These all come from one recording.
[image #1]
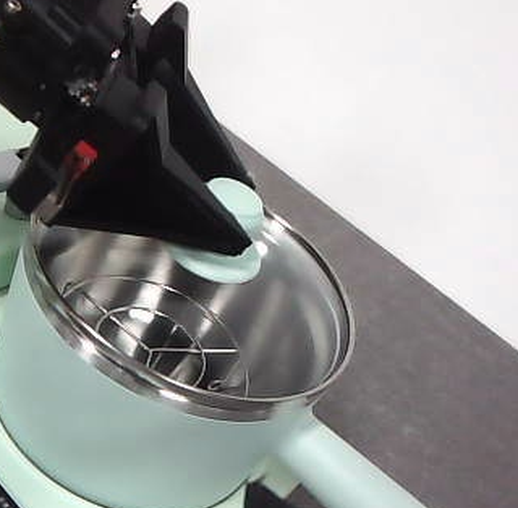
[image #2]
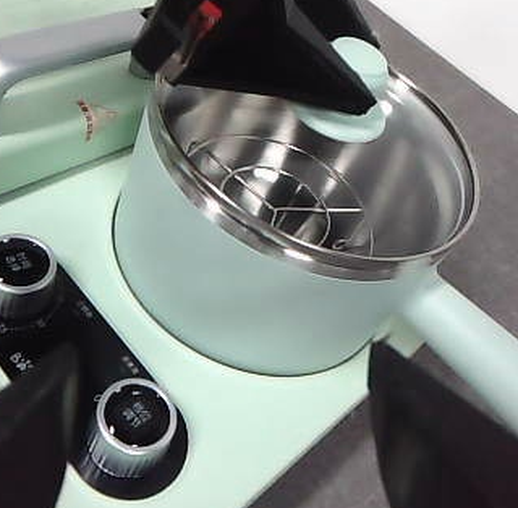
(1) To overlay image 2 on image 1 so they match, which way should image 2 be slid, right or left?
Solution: Left
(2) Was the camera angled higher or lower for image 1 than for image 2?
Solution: Higher
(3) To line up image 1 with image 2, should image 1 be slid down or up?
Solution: Up
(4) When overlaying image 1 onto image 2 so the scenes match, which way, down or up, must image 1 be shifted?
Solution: Up
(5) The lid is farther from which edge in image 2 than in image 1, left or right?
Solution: Left
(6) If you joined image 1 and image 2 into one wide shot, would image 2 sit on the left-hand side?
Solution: Yes
